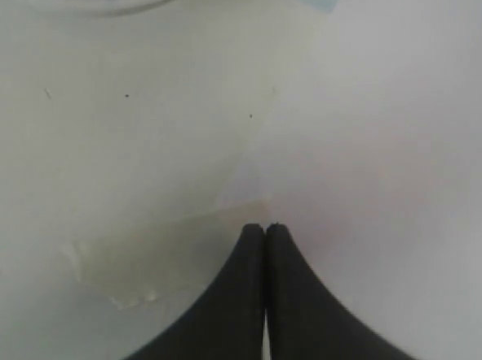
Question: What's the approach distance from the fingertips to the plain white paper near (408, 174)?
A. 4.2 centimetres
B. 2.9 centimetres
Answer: B. 2.9 centimetres

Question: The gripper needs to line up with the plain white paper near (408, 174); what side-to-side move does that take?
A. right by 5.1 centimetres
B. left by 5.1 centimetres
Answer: A. right by 5.1 centimetres

